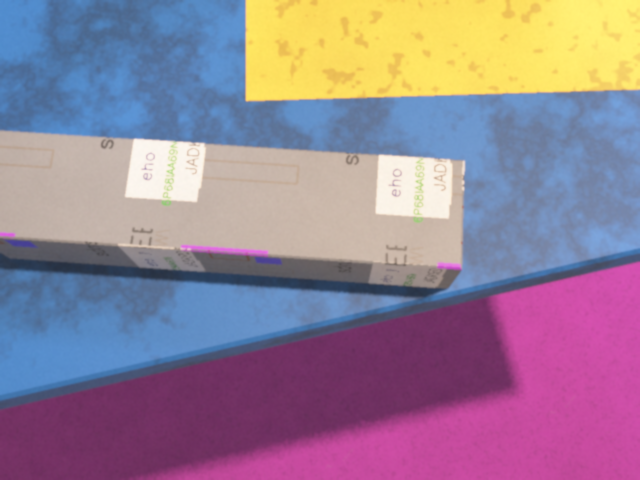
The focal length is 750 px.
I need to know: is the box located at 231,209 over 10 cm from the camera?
yep
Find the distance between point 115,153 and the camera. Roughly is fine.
roughly 32 cm
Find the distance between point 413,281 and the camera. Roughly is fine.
roughly 33 cm
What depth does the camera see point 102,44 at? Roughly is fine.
roughly 37 cm
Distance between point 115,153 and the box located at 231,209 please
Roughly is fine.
roughly 6 cm
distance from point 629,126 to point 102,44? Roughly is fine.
roughly 26 cm
